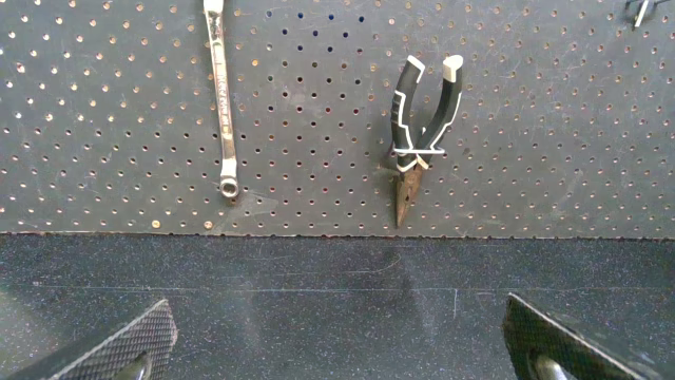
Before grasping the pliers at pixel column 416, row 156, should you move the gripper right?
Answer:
yes
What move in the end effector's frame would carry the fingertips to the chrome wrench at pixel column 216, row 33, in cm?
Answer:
10.7 centimetres to the left, then 6.5 centimetres up, then 22.7 centimetres forward
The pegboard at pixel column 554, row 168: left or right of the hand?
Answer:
right
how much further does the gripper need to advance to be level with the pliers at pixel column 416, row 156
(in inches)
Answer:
8.5 inches
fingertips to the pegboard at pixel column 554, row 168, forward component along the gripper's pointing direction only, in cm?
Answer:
26.4 centimetres
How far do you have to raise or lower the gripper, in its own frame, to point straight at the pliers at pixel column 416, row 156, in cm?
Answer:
3.3 centimetres down
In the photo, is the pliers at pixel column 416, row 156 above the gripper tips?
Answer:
yes
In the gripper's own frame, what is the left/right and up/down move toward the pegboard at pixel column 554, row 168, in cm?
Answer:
21.1 centimetres to the right, then 6.0 centimetres down
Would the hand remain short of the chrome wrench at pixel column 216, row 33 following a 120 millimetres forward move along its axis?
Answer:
yes
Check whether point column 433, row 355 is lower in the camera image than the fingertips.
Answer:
yes
